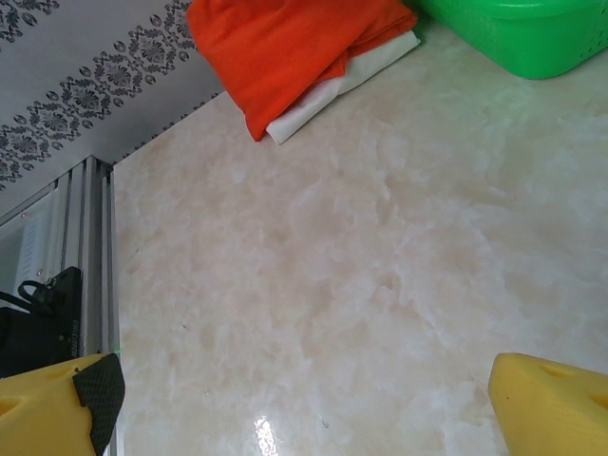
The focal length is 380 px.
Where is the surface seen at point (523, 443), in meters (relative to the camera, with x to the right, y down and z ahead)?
(0.048, 0.046, 0.081)

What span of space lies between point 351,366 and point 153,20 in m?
0.486

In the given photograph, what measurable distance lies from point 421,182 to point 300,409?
7.96 inches

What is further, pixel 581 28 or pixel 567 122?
pixel 567 122

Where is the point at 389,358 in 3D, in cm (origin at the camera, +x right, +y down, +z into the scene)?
(5.9, 8.7, 25.8)

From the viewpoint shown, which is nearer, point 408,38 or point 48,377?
point 48,377

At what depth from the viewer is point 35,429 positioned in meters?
0.066

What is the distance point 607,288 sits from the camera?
22.5 cm

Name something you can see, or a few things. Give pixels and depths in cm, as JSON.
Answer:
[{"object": "white t-shirt", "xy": [336, 87], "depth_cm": 38.9}]

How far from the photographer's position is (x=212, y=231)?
1.279 ft

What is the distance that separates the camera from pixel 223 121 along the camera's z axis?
479 mm

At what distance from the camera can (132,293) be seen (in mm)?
396

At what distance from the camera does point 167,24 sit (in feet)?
1.604

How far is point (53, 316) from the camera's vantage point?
0.411m

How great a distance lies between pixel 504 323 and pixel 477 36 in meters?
0.244

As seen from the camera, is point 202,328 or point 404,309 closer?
point 404,309

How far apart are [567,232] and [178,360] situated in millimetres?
321

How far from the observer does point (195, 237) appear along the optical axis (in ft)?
1.299
